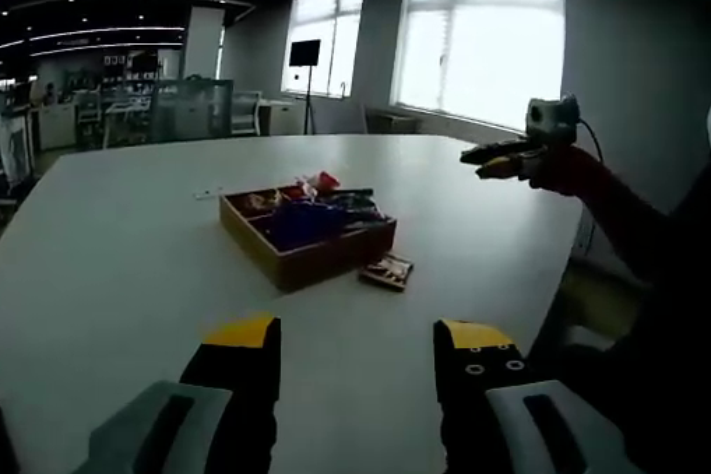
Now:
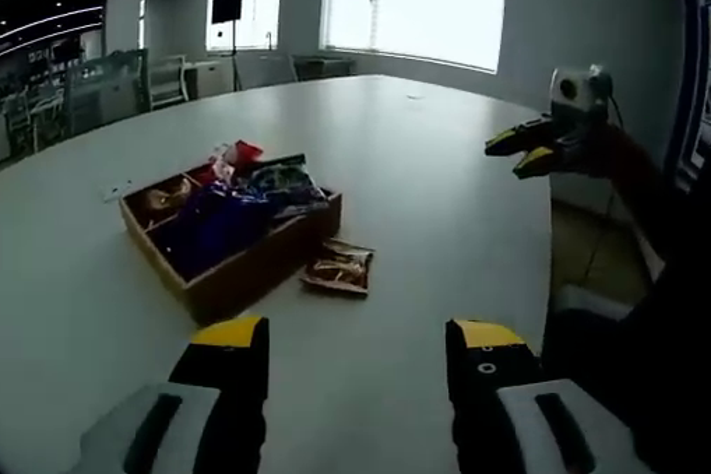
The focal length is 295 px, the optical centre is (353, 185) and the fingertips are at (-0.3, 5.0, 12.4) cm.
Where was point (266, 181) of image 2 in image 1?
[341, 203]
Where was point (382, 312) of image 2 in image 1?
[413, 309]
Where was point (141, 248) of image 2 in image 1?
[234, 232]
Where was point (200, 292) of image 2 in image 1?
[288, 263]
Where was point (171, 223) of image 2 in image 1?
[268, 218]
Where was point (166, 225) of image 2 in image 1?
[264, 219]
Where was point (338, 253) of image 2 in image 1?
[388, 261]
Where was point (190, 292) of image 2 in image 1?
[282, 260]
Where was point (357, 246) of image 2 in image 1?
[402, 259]
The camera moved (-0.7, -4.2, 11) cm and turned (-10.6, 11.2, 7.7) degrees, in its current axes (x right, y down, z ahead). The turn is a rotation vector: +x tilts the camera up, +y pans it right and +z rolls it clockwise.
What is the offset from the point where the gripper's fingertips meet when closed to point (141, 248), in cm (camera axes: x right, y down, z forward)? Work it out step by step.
Match in image 1: (234, 232)
Lens distortion: too large to triangulate
Depth ~ 25.3 cm
Right of the camera ~ -22.9 cm
Down from the camera ~ 6.8 cm
From the fingertips = (right, down, depth) - fingertips = (-22.9, 6.8, 25.3) - (-0.3, 5.0, 12.4) = (-22.6, 1.8, 12.9) cm
If I closed now, would that point be between the fingertips? no
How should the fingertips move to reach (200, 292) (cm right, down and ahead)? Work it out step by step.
Match in image 1: (288, 263)
Lens distortion: too large to triangulate
Depth ~ 19.5 cm
Right of the camera ~ -11.8 cm
Down from the camera ~ 8.3 cm
From the fingertips = (right, down, depth) - fingertips = (-11.8, 8.3, 19.5) - (-0.3, 5.0, 12.4) = (-11.5, 3.3, 7.1) cm
If I closed now, would that point be between the fingertips? no
